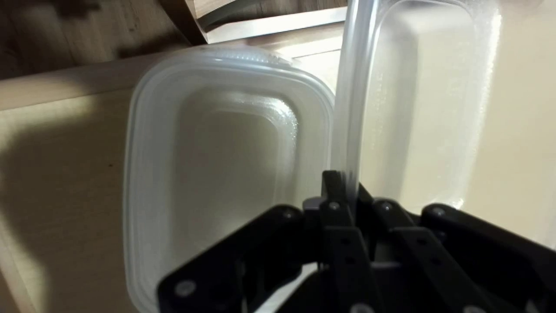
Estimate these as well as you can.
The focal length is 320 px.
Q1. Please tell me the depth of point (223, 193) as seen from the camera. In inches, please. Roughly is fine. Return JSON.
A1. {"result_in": 12}

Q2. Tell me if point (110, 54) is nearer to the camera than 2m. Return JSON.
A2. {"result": true}

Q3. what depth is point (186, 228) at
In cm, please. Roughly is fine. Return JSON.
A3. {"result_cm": 28}

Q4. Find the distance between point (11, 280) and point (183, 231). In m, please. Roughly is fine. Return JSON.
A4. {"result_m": 0.18}

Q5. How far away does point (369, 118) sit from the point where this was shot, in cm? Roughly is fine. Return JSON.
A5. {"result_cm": 31}

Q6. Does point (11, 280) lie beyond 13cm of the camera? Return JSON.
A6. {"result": true}

